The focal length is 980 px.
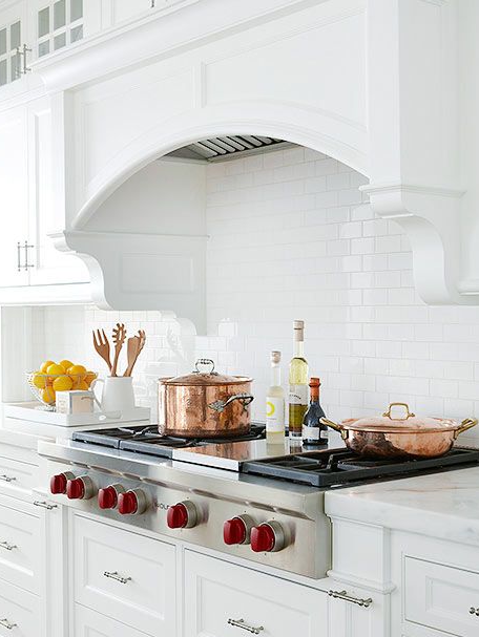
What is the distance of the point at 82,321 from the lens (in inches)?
181

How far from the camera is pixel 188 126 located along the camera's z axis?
9.80ft

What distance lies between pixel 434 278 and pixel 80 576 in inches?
63.8

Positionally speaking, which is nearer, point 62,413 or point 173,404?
point 173,404

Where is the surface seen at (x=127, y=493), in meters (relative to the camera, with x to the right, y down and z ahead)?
(-0.33, 0.51, 2.86)

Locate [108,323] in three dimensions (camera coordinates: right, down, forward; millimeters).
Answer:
(-584, 23, 4378)

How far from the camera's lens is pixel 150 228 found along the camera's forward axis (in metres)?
3.72

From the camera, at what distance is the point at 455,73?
8.05 feet

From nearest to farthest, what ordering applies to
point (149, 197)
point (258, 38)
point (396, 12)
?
point (396, 12) → point (258, 38) → point (149, 197)

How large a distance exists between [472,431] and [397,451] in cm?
34

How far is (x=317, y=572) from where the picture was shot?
2.31 metres

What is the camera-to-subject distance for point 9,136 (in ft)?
13.7

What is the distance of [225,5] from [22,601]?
2.25 m

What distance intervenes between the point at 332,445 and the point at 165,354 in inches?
52.8

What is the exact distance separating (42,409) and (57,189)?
0.90m

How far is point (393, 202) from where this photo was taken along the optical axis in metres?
2.36

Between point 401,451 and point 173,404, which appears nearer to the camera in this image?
point 401,451

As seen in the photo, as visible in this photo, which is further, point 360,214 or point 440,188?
point 360,214

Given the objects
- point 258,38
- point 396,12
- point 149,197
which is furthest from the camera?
point 149,197

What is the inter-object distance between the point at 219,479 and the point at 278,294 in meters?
1.09

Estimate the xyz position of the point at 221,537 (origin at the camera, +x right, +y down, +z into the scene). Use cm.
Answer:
(-5, 58, 257)

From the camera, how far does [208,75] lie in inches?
115

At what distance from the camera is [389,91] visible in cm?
236
